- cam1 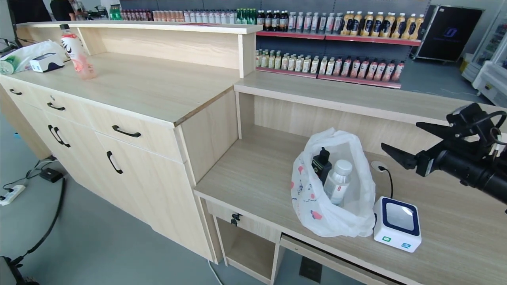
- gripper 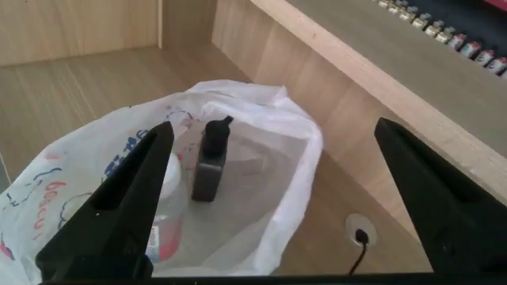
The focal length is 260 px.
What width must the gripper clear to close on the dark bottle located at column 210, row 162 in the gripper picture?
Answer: Around 3 centimeters.
